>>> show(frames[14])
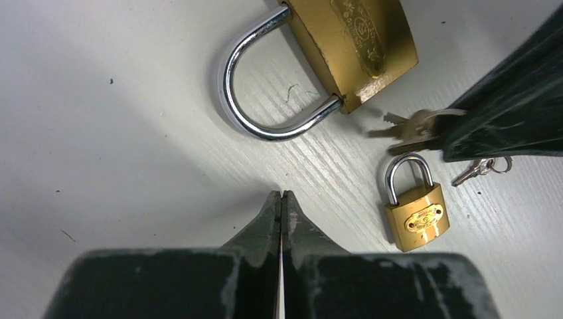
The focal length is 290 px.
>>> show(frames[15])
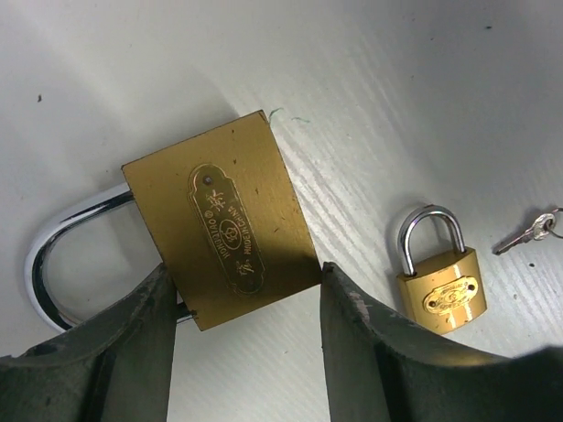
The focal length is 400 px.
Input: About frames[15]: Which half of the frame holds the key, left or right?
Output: right
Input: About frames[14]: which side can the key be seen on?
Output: right
